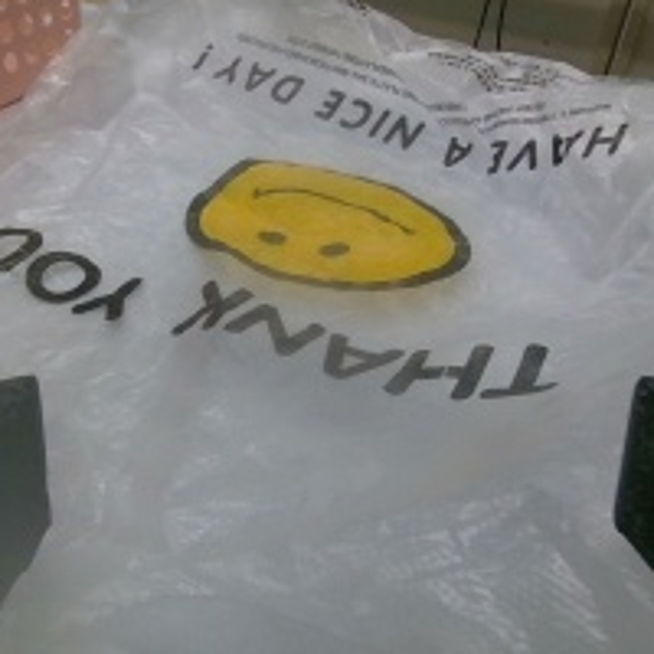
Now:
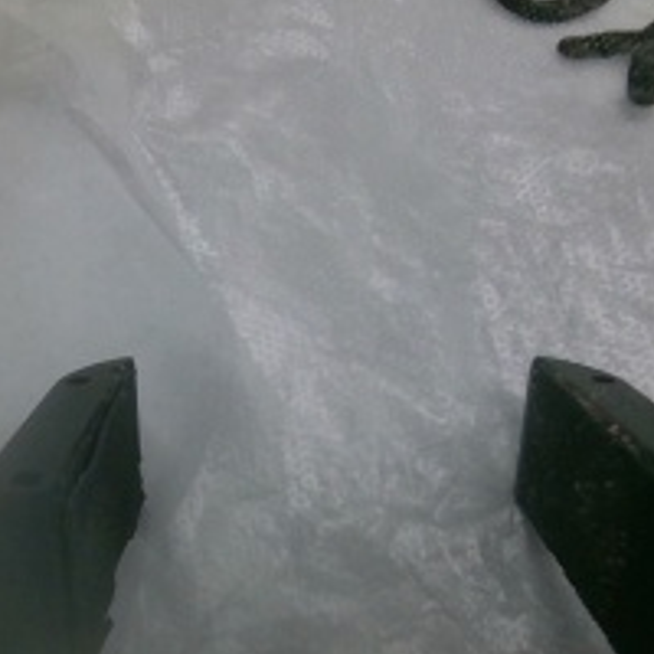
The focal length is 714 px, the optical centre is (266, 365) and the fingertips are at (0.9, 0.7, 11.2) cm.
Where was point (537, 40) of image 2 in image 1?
[61, 309]
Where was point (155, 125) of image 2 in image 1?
out of view
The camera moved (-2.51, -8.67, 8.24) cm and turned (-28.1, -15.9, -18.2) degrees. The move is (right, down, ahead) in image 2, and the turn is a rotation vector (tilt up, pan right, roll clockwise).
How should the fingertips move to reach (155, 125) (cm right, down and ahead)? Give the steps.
Match in image 1: out of view, so can't triangulate
Estimated depth ≈ 13.2 cm
Right of the camera = (x - centre x) × depth / focal length = (155 - 266) × 13.2 / 714 = -2.1 cm
Down from the camera = (y - centre y) × depth / focal length = (125 - 365) × 13.2 / 714 = -4.4 cm
From the fingertips = (right, down, depth) - fingertips = (-2.1, -4.4, 13.2) - (0.9, 0.7, 11.2) = (-3.0, -5.1, 2.0) cm
Between the fingers? no
